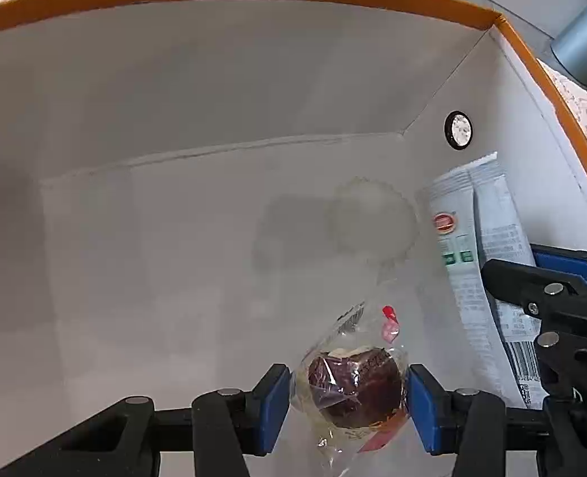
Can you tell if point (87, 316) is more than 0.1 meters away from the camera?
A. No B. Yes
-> B
